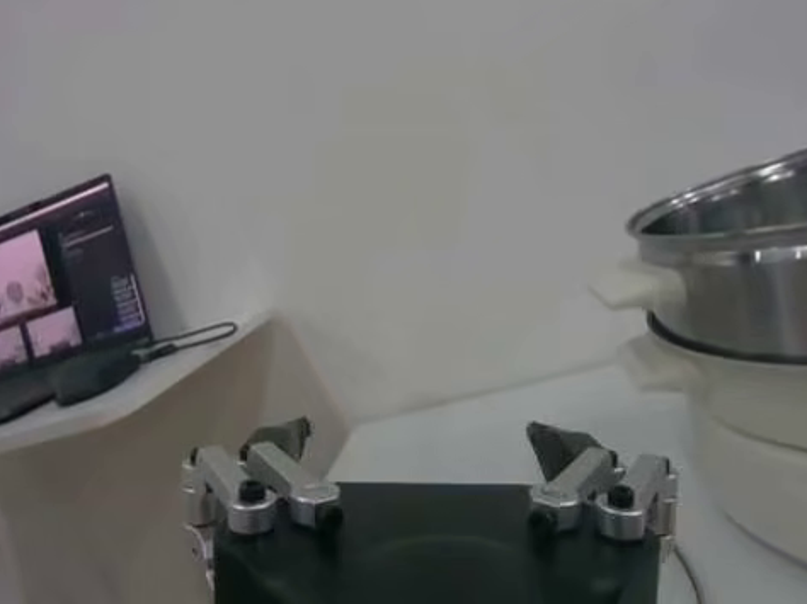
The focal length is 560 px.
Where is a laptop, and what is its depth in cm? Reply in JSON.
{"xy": [40, 273], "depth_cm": 88.7}
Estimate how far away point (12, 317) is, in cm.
91.2
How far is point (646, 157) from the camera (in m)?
0.671
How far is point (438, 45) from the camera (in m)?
0.704
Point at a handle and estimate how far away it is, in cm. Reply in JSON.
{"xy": [641, 284], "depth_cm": 36.2}
